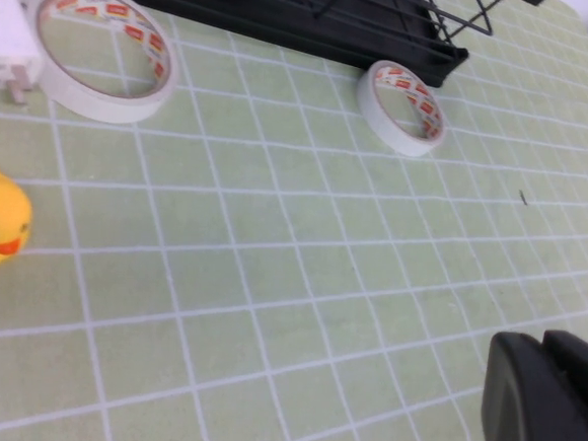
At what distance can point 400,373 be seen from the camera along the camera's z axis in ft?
1.31

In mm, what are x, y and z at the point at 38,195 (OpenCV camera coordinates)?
(-133, -13, 322)

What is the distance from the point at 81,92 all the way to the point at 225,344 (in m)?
0.17

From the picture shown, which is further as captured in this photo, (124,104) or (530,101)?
(530,101)

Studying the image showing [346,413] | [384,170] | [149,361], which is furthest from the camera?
[384,170]

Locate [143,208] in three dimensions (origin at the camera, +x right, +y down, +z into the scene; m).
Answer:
(-0.086, -0.007, 0.352)

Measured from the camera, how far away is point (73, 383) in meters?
0.28

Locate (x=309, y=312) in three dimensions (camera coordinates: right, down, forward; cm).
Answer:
(1.0, 5.8, 38.1)

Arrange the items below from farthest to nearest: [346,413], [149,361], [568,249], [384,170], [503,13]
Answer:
1. [503,13]
2. [568,249]
3. [384,170]
4. [346,413]
5. [149,361]

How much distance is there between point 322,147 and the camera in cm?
47.3

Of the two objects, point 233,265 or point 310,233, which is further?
point 310,233

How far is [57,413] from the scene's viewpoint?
27.1cm

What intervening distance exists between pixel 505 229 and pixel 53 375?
0.42 meters

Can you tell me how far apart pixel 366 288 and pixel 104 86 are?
216mm

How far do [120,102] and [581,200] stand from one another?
1.767 ft

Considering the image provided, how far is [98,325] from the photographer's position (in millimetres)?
302

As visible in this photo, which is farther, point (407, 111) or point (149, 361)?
point (407, 111)

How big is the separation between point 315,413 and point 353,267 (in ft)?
0.37

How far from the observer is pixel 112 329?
0.30 meters

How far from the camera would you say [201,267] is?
0.35 meters

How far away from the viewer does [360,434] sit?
1.175 feet

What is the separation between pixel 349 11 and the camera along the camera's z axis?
544 mm

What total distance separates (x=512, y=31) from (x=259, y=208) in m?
0.59
